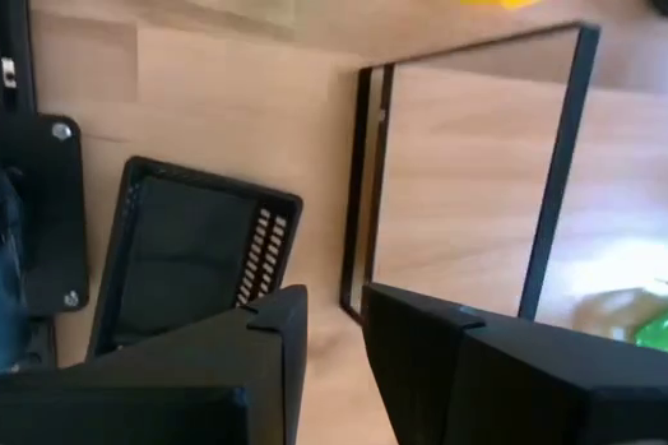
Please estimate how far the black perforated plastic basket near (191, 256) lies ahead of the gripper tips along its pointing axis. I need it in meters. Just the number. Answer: 0.19
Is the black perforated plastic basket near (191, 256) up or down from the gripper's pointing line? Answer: down
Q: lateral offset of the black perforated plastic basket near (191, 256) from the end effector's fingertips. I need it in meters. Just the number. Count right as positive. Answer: -0.08
